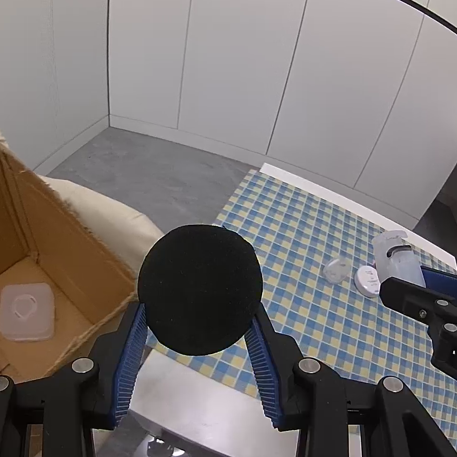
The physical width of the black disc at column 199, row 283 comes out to 5.0cm.
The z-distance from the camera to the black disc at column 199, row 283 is 11.6cm.
